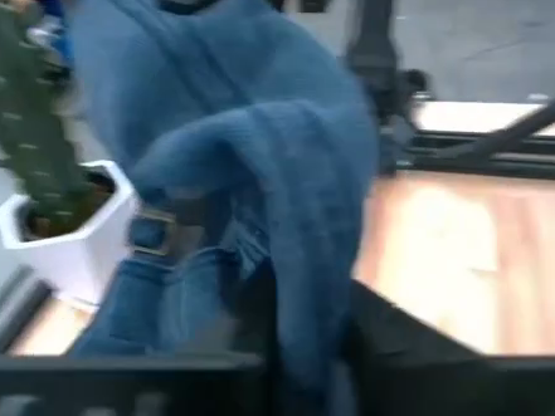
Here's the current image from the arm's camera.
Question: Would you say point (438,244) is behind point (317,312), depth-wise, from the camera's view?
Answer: Yes

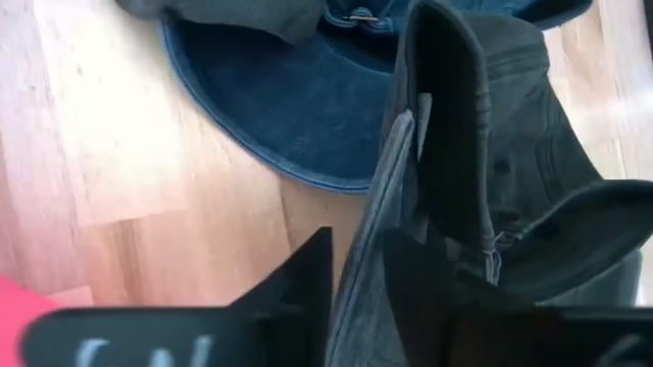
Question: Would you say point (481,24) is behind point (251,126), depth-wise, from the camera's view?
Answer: No

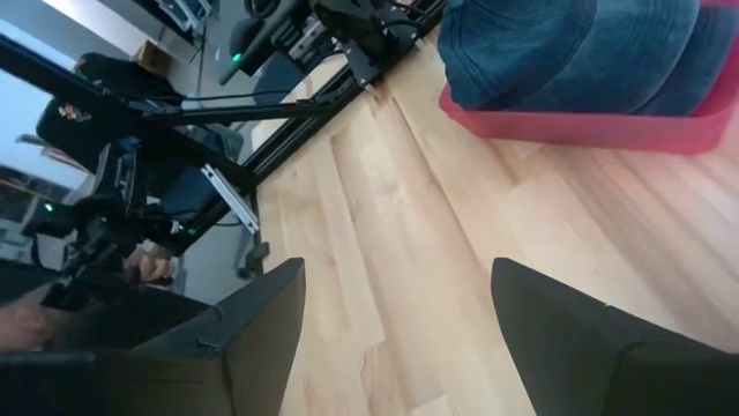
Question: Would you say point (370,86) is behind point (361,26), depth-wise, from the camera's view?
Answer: Yes

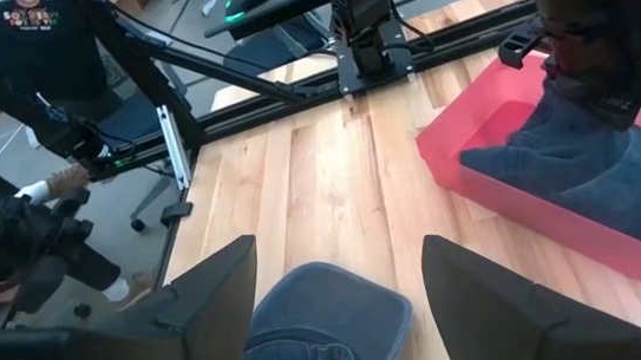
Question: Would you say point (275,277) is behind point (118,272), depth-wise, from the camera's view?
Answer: No

